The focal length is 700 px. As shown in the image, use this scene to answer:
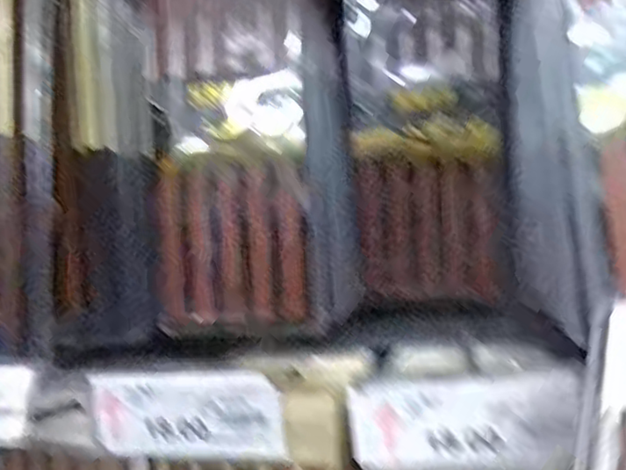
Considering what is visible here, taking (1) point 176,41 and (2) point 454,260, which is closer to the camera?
(1) point 176,41

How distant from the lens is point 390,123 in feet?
1.765

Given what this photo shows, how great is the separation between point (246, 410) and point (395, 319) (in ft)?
0.768

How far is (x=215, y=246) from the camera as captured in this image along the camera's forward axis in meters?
0.471

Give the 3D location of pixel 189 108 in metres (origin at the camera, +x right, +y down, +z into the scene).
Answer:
(-0.086, -0.088, 0.475)

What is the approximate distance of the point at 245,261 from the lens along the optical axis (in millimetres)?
464

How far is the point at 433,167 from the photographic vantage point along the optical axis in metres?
0.544

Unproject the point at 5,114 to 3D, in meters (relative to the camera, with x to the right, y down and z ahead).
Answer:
(-0.173, -0.068, 0.379)

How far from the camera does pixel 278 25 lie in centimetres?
46.4

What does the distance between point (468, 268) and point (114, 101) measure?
0.953 ft

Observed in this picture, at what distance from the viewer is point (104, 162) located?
456mm

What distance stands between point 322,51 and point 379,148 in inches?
3.54

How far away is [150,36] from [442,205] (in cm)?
25.2

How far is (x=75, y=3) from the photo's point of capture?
16.85 inches

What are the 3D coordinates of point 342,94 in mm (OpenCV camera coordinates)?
(23, -107, 526)

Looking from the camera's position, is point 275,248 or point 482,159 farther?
point 482,159

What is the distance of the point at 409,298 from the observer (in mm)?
545

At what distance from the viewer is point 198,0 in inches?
18.64

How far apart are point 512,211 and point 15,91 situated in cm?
36.2

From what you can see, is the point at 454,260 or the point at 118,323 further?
the point at 454,260

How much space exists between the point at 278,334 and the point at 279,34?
0.201m
